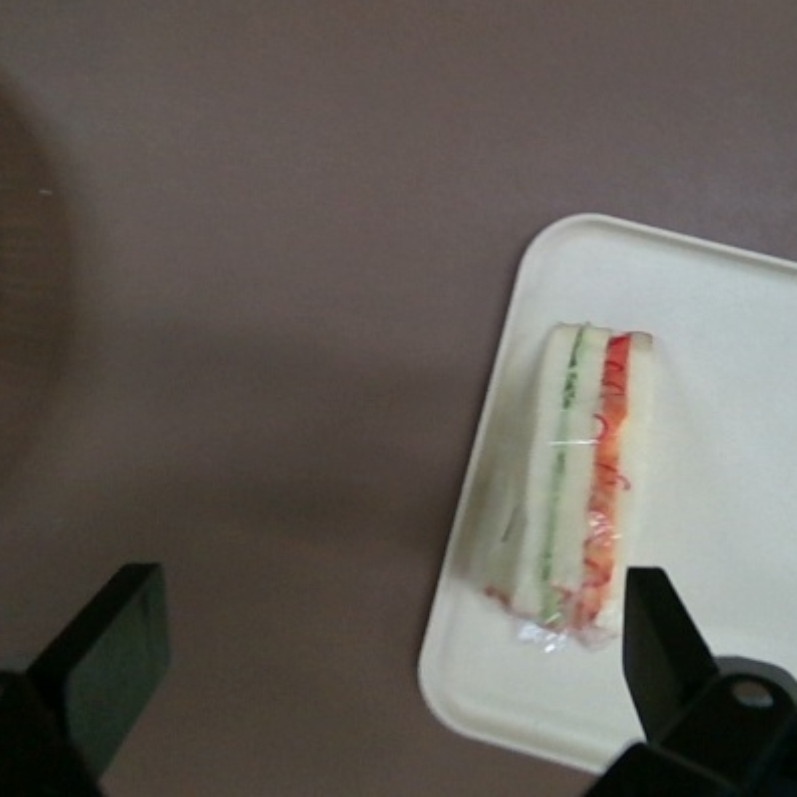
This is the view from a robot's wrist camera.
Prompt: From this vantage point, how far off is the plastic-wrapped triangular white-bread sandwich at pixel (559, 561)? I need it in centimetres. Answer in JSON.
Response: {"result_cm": 30.4}

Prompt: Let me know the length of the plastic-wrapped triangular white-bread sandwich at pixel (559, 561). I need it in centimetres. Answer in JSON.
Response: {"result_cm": 14.2}

